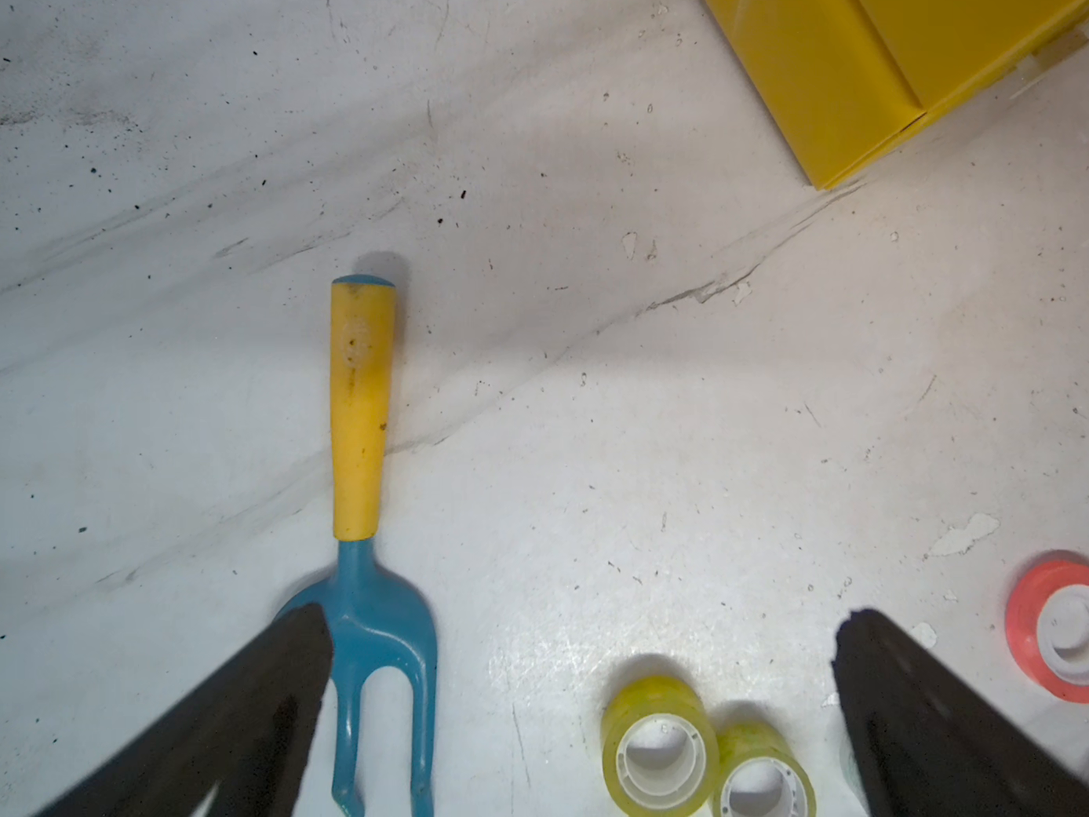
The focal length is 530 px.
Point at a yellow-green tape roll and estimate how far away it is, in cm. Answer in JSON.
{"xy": [766, 785], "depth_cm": 22.9}
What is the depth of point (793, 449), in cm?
24.0
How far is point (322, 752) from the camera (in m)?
0.222
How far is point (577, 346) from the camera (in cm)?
24.1
